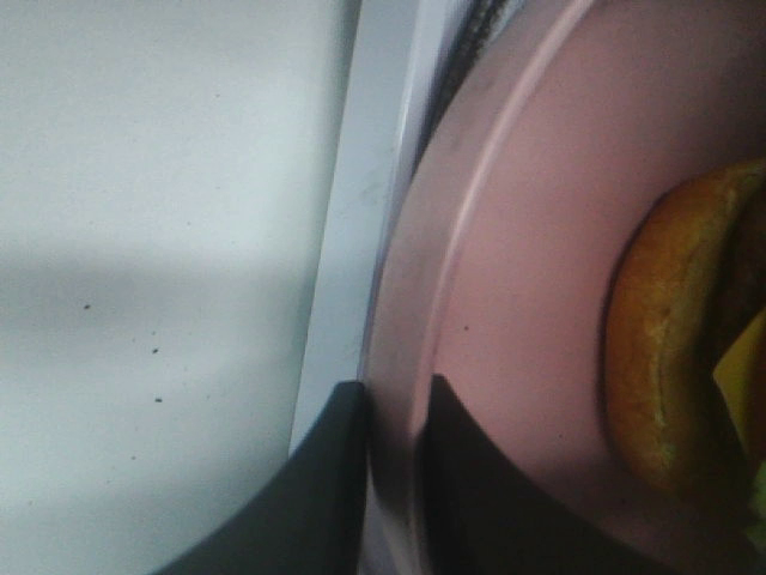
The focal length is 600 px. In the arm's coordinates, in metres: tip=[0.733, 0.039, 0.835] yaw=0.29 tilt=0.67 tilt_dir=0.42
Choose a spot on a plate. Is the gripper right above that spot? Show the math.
Plate: pixel (527, 238)
Going straight down, the gripper lands at: (238, 325)
Error right in the picture ≈ 0.046 m
Error up in the picture ≈ 0.031 m
Picture right, in the arm's axes = (cos(yaw), sin(yaw)) = (cos(0.29), sin(0.29)) = (0.958, 0.286)
Picture up, in the arm's axes = (-sin(yaw), cos(yaw)) = (-0.286, 0.958)
Move = error right × picture right + error up × picture up = 0.046 × (0.958, 0.286) + 0.031 × (-0.286, 0.958) = (0.035, 0.043) m
Target = tip + move = (0.733, 0.039) + (0.035, 0.043) = (0.768, 0.082) m
Distance to move = √(0.035² + 0.043²) = 0.055 m
Lined up (within 0.02 m)? 0.055 ≥ 0.02, so no
